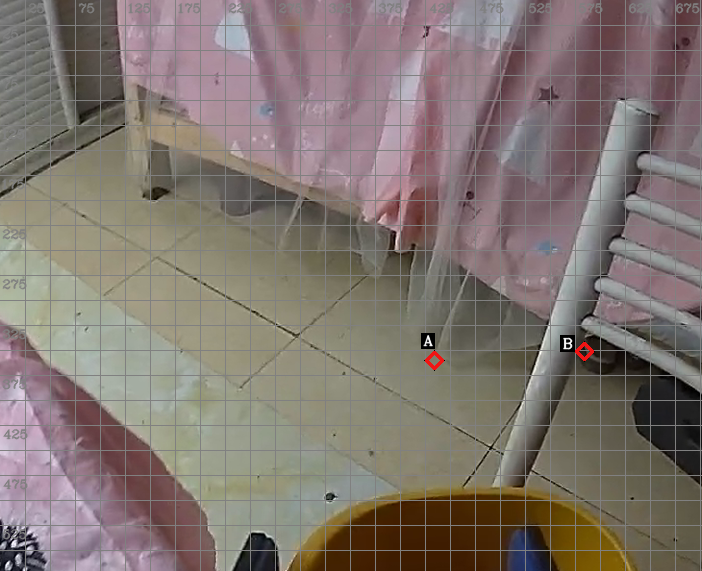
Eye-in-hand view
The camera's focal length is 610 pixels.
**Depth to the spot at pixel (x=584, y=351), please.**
1.32 m

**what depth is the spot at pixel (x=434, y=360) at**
1.32 m

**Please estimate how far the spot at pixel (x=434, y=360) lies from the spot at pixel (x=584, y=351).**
0.35 m

